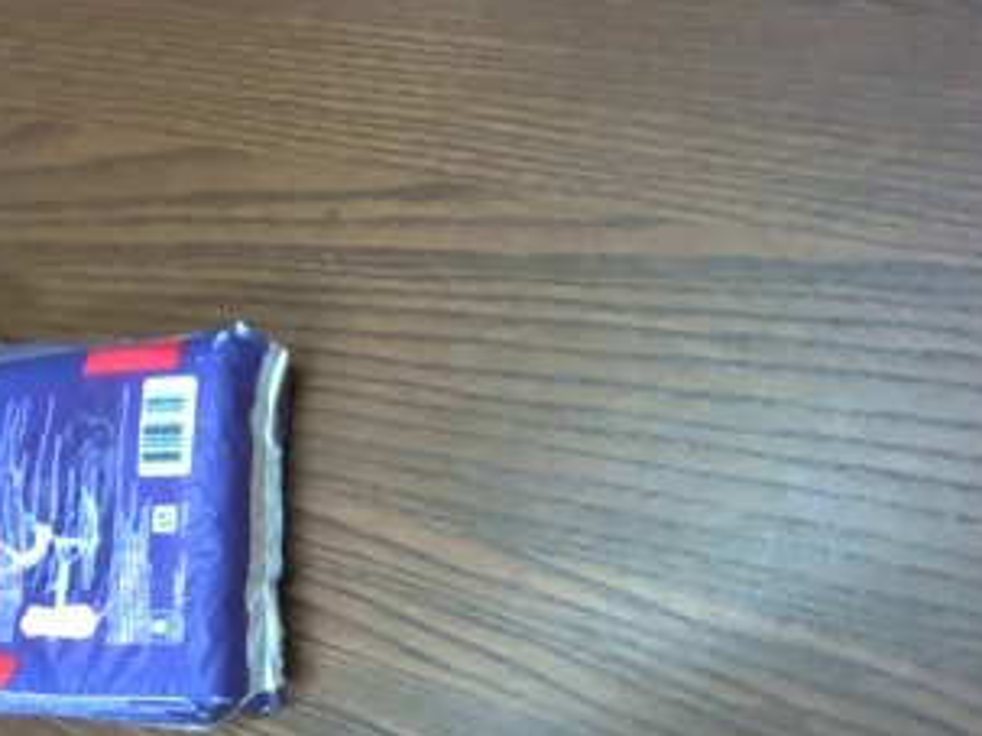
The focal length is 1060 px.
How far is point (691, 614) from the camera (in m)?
0.332
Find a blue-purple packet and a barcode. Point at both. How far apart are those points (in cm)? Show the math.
Blue-purple packet: pixel (105, 526), depth ≈ 34.1 cm
Barcode: pixel (170, 390), depth ≈ 34.2 cm
Gap across the image ≈ 4.9 cm
Depth gap = 34.2 - 34.1 = 0.1 cm
Distance = √(gap across the image² + depth gap²) = √(4.9² + 0.1²) = 4.9 cm
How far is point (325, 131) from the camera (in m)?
0.399
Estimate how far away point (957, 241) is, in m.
0.319
